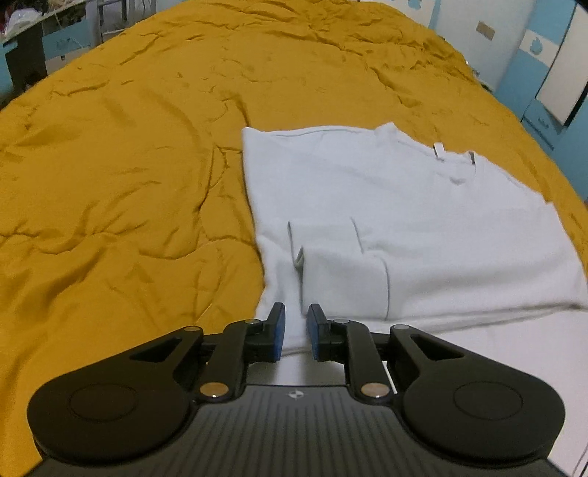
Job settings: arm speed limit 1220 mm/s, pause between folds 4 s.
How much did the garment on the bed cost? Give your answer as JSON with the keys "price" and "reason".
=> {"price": null, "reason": "The photo can't show what the garment cost."}
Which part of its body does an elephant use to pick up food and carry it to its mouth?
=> Its trunk
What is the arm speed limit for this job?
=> 1220 mm/s
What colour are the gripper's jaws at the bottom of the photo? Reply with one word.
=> Black
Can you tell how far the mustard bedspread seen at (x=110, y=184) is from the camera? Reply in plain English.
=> The mustard bedspread seen at (x=110, y=184) sits about 20.1 cm away.
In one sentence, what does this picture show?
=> A partly folded piece of clothing lies on a wrinkled bedspread, with a robot gripper's dark jaws in front of it.
